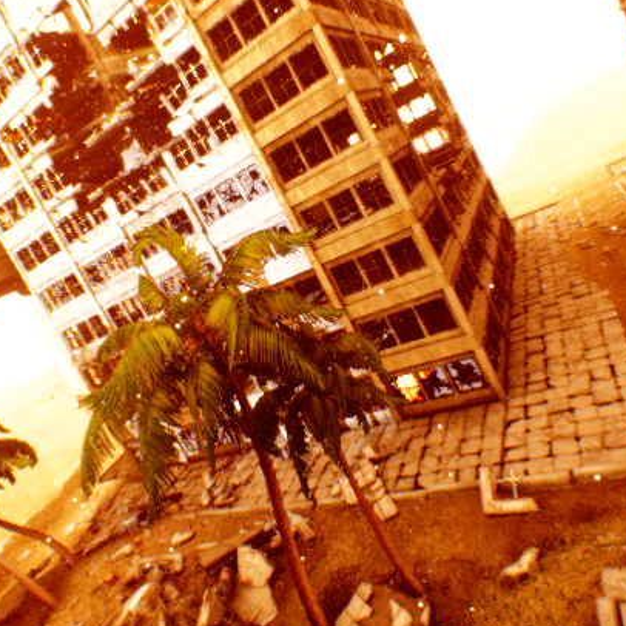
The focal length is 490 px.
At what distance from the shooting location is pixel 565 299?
28.4 m

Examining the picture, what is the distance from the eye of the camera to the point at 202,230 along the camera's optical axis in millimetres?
24517

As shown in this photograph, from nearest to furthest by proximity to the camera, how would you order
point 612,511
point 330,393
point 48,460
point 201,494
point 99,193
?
point 330,393, point 612,511, point 99,193, point 201,494, point 48,460

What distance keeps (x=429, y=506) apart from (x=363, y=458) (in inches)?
198

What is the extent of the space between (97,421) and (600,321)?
23068 mm

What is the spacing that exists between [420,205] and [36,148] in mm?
21950

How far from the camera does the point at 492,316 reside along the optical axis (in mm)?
26336

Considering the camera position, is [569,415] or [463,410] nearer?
[569,415]

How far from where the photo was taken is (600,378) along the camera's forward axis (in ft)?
69.0

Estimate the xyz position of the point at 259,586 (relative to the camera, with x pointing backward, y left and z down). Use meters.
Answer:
(-18.36, 1.94, 9.31)

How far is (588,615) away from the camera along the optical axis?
12706 mm

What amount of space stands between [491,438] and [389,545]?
746 cm

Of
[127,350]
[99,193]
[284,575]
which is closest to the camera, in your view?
[127,350]

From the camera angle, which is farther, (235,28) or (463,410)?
(463,410)

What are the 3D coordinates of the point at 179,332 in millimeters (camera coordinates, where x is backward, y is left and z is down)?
(-10879, 2988, 374)

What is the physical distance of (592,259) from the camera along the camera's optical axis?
30860 mm

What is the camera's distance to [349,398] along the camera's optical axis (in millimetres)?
12424

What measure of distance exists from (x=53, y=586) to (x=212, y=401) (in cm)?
2433

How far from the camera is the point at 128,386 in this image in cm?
942

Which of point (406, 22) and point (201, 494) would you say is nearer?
point (201, 494)

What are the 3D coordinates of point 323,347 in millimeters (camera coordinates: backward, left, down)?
(-13739, -221, 857)

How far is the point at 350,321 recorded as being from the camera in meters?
23.8

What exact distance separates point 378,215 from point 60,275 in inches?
830
